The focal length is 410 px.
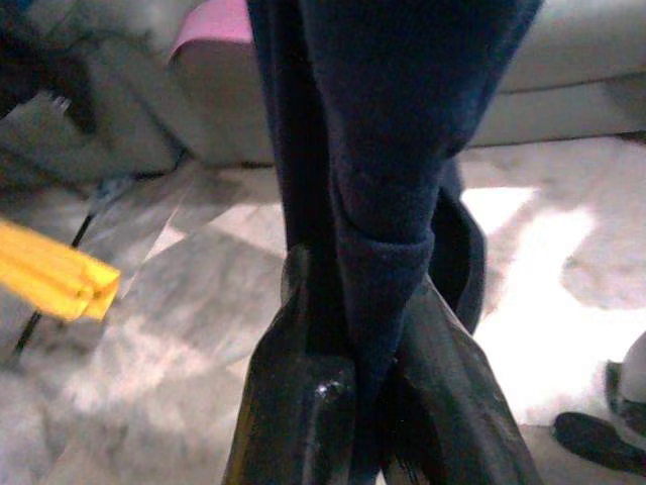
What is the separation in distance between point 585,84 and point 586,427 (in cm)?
67.0

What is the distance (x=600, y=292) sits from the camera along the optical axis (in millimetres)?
802

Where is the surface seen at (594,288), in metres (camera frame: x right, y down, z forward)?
(0.529, 0.092, 0.809)

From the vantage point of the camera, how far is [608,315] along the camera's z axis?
2.544ft

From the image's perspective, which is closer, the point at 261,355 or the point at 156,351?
the point at 261,355

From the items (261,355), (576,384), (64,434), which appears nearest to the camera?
(261,355)

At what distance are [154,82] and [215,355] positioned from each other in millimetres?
657

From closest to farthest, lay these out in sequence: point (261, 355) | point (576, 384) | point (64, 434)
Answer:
point (261, 355) < point (576, 384) < point (64, 434)

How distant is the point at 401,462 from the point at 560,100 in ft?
3.373

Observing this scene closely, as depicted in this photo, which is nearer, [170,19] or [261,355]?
[261,355]

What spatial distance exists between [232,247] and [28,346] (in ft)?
1.987

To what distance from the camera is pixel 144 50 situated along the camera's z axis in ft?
2.941

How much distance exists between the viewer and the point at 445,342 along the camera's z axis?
0.061 metres

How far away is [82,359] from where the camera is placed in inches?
39.84

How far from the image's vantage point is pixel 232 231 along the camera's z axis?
1102mm

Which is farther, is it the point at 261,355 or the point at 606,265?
the point at 606,265

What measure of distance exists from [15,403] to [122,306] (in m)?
0.324

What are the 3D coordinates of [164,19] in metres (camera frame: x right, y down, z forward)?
(-0.332, -0.454, 0.835)

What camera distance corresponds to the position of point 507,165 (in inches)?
39.82

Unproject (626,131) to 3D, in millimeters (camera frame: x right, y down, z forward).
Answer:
(704, -258, 960)

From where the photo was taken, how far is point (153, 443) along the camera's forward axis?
33.36 inches

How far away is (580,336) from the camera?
30.16 inches

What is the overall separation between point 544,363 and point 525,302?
0.402 feet
